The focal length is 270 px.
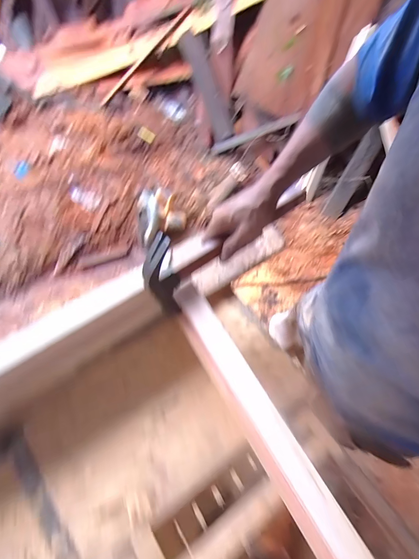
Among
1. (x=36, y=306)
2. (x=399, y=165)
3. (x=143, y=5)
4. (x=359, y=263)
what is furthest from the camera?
(x=143, y=5)

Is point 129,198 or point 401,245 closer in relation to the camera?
point 401,245

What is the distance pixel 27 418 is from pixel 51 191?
144.7 cm

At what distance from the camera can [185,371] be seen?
451mm

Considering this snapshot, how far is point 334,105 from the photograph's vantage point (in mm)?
376

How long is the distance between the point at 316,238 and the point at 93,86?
5.407 feet

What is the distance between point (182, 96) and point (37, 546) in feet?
6.576

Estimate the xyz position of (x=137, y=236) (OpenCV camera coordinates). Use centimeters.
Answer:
(-39.1, -23.2, 156.4)

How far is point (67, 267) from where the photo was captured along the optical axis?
1.538 metres

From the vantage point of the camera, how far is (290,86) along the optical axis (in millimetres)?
1446

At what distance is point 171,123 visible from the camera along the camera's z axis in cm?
173.3

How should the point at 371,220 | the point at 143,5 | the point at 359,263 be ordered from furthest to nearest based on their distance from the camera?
the point at 143,5, the point at 359,263, the point at 371,220

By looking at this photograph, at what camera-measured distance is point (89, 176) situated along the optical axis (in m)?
1.610

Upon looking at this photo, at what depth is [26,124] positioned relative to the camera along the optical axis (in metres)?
1.852

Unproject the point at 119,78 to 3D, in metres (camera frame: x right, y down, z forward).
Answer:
(-0.522, -1.181, 1.740)

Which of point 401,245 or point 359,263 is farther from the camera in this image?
point 359,263

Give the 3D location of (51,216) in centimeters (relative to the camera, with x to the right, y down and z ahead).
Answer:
(-82.9, -32.6, 153.8)

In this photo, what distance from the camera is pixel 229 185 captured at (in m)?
1.637

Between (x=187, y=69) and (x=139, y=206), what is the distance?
92.4 centimetres

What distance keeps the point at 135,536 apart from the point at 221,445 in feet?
0.542

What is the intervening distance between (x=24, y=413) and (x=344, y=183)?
1595 millimetres

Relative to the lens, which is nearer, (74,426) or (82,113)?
(74,426)

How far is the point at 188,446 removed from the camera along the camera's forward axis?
1.324 ft
